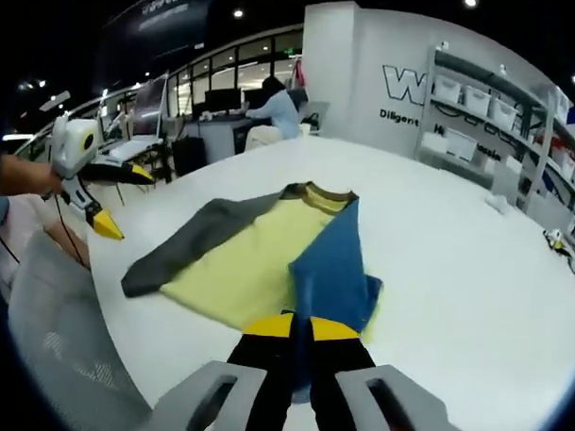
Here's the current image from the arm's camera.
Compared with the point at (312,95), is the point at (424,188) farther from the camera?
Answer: no
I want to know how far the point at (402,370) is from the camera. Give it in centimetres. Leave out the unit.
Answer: 14.6
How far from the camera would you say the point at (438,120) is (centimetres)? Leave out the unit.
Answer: 171.1
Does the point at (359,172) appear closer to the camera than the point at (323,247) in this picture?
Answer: no
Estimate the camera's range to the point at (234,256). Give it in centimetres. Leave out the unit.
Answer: 30.3
